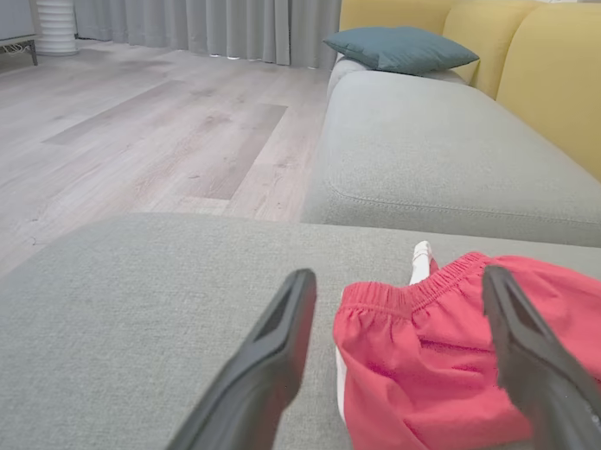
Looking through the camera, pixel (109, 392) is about 27 centimetres away.
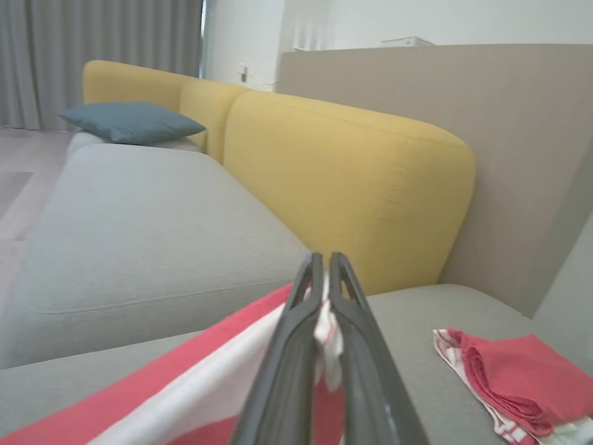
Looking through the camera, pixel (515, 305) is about 66 centimetres away.
